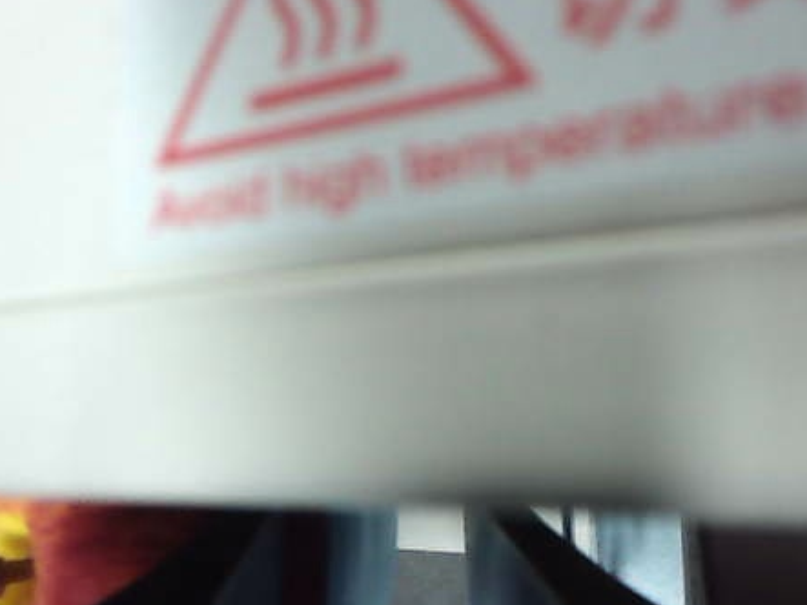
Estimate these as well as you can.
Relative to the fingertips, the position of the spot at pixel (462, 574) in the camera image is lower.
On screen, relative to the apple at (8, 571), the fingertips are higher.
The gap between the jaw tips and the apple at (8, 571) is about 73 millimeters.
